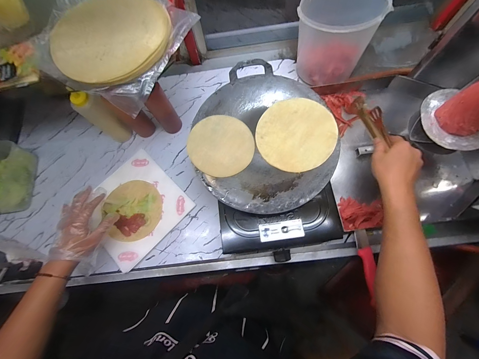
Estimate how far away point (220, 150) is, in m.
0.497
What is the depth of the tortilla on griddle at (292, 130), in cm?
49.4
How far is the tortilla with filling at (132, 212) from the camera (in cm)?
59.0
